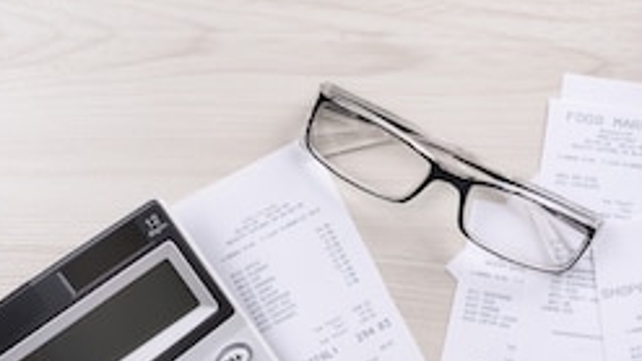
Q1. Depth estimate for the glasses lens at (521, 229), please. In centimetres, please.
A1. 61.2 centimetres

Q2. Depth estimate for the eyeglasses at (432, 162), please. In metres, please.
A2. 0.603 metres

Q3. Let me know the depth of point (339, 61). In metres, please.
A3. 0.613 metres

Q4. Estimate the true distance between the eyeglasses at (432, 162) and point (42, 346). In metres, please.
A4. 0.183 metres

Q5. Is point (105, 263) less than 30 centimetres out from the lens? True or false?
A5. false

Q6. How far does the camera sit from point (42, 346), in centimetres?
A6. 58.1 centimetres

